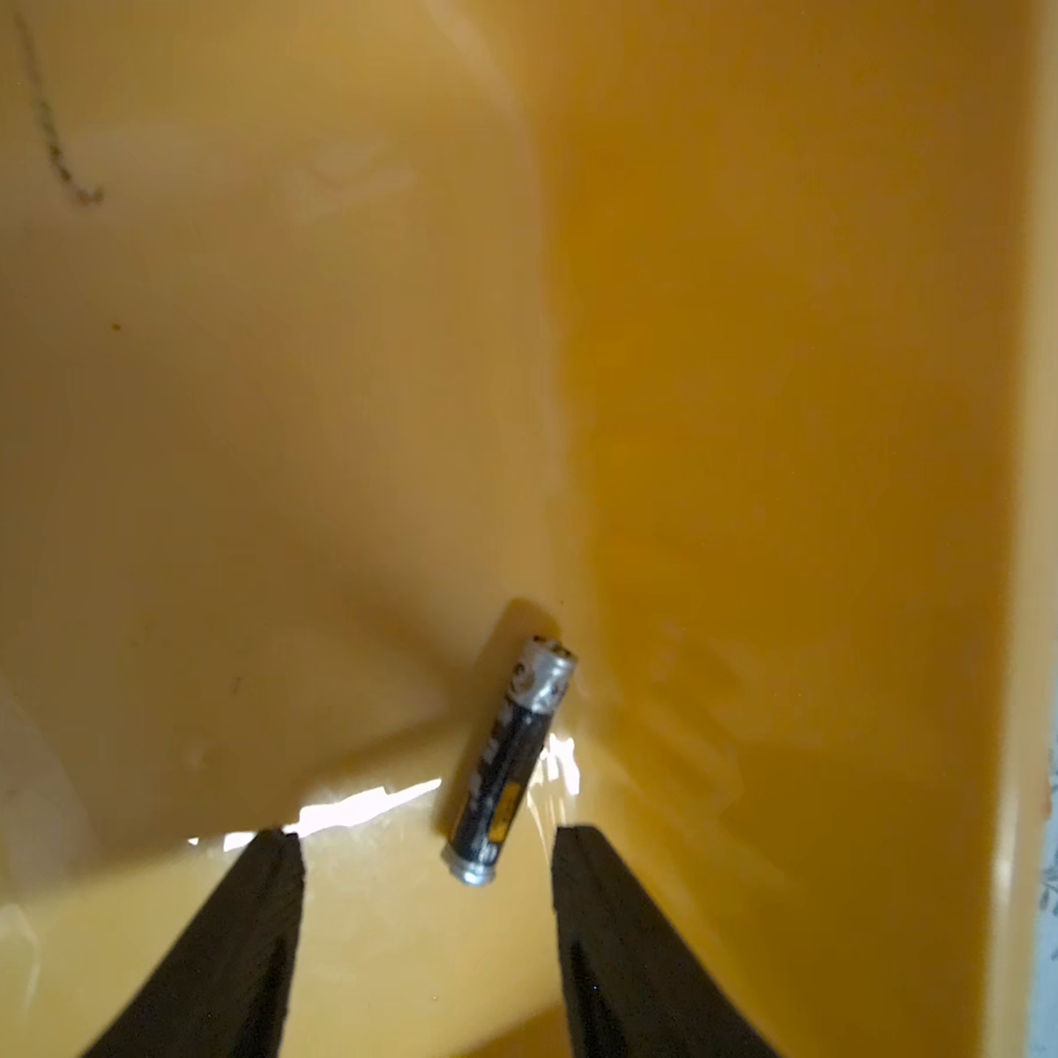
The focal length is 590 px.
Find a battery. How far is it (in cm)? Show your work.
Pixel: (545, 666)
Edges: (461, 881), (555, 641)
Apparent size = √((555 - 461)² + (881 - 641)²) = 258 px
Actual size ≈ 4.4 cm
Distance from the camera = focal length × actual size / apparent size = 590 × 4.4 / 258 = 10.1 cm
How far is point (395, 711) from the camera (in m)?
0.10
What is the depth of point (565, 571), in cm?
9.9
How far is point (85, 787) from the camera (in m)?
0.09
